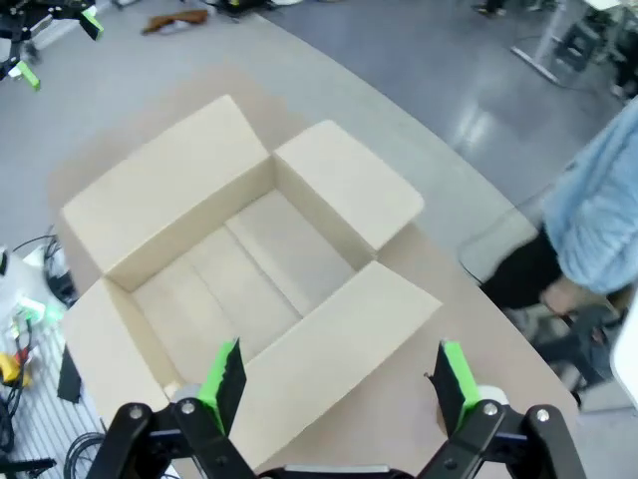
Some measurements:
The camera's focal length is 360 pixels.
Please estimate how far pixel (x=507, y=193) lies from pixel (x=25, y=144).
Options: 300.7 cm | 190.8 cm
300.7 cm
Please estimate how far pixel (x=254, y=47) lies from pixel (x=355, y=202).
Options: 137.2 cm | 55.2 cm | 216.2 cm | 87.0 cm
216.2 cm
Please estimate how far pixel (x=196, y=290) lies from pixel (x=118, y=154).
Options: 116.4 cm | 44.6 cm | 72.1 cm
44.6 cm
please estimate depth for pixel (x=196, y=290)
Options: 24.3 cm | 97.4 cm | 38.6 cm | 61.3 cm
61.3 cm
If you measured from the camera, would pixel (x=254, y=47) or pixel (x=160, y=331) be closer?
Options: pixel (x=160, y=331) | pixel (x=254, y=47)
pixel (x=160, y=331)
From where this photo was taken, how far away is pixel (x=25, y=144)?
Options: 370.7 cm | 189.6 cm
189.6 cm
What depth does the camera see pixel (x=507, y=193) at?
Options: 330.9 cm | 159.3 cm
159.3 cm
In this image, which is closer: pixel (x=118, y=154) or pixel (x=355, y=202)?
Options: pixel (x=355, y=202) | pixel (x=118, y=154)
pixel (x=355, y=202)
